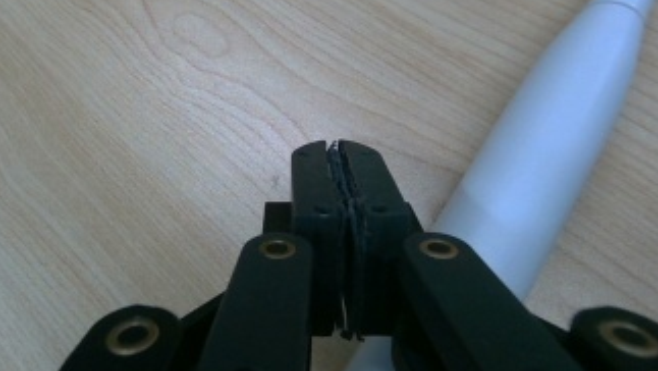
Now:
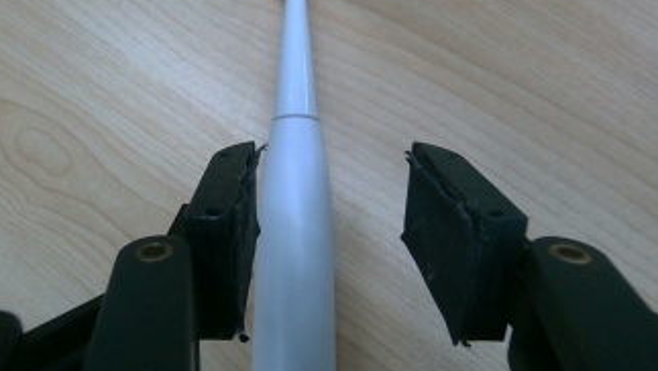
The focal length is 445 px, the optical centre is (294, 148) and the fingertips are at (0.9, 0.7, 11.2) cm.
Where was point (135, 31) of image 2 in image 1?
out of view
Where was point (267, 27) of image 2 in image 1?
out of view
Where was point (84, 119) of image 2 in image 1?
[245, 5]
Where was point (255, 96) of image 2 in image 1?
out of view
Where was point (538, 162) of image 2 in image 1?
out of view
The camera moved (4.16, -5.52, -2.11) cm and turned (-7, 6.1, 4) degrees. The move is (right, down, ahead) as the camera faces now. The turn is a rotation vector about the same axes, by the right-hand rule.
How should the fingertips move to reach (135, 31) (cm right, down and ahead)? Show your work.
Match in image 1: out of view, so can't triangulate
Depth by eye ≈ 17.4 cm
Right of the camera = (x − centre x) × depth ÷ focal length = (135 − 294) × 17.4 ÷ 445 = -6.2 cm
Down from the camera = (y − centre y) × depth ÷ focal length = (31 − 148) × 17.4 ÷ 445 = -4.6 cm
Offset = (right, down, depth) − fingertips = (-6.2, -4.6, 17.4) − (0.9, 0.7, 11.2) = (-7.1, -5.3, 6.2) cm
Would closing now pinch that exact spot? no
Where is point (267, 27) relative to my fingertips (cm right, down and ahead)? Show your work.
Match in image 1: out of view, so can't triangulate
Depth by eye ≈ 17.3 cm
Right of the camera = (x − centre x) × depth ÷ focal length = (267 − 294) × 17.3 ÷ 445 = -1.0 cm
Down from the camera = (y − centre y) × depth ÷ focal length = (27 − 148) × 17.3 ÷ 445 = -4.7 cm
Offset = (right, down, depth) − fingertips = (-1.0, -4.7, 17.3) − (0.9, 0.7, 11.2) = (-1.9, -5.4, 6.1) cm
Would closing now pinch that exact spot? no
